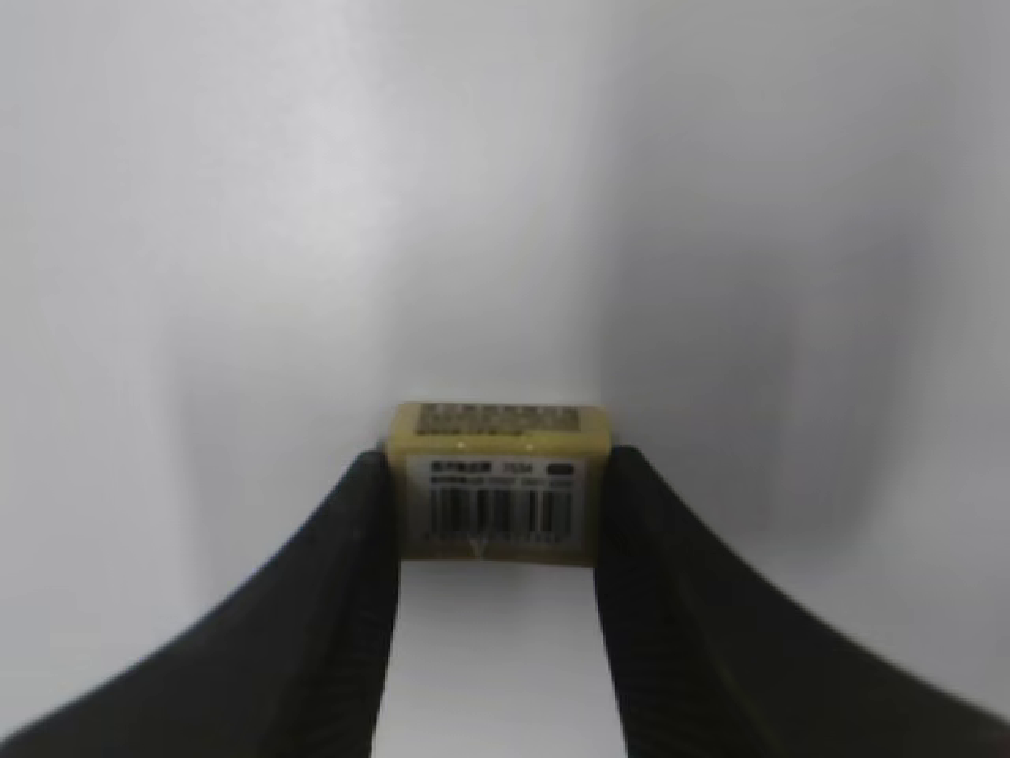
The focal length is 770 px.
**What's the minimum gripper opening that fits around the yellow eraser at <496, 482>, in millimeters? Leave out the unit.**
29

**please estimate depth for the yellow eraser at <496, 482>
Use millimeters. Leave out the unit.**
107

